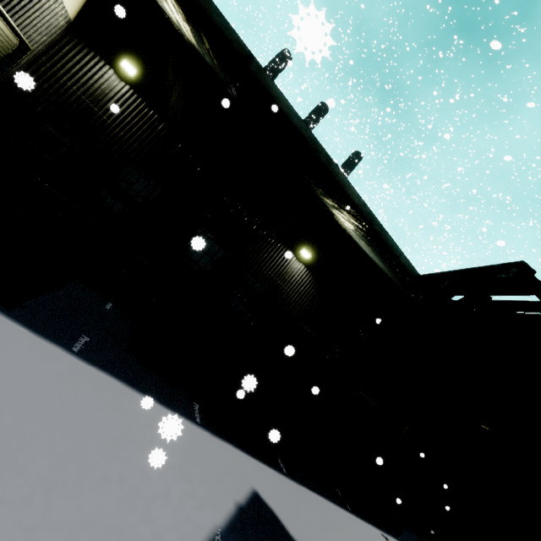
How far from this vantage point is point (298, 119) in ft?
16.4

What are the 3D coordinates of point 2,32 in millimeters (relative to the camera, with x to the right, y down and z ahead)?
(-7077, -6275, 7133)

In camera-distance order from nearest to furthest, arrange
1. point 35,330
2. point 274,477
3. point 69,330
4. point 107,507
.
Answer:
point 107,507 < point 35,330 < point 69,330 < point 274,477

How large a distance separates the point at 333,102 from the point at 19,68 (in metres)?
9.73

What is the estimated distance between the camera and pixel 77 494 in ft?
8.26

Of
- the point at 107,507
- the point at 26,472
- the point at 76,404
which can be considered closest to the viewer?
the point at 26,472

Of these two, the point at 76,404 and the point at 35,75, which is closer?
the point at 76,404

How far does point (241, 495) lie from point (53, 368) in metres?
3.39

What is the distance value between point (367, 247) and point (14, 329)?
9370 millimetres

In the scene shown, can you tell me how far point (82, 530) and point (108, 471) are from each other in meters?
0.67

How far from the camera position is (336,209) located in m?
9.09

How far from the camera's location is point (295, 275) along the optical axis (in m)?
12.3

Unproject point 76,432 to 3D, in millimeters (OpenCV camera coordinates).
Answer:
(-2205, 1840, 3074)

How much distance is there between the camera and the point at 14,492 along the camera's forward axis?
2195mm

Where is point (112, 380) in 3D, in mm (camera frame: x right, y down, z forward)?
(-2545, 1771, 4344)

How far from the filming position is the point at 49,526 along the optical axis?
2.17 meters

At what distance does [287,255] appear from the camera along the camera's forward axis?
4.60m

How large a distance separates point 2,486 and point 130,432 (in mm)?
1610

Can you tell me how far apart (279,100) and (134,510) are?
6101 millimetres

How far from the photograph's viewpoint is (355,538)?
19.3 feet

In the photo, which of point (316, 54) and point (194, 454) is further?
point (194, 454)

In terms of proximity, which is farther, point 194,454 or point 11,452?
point 194,454

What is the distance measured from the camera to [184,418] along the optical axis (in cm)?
496
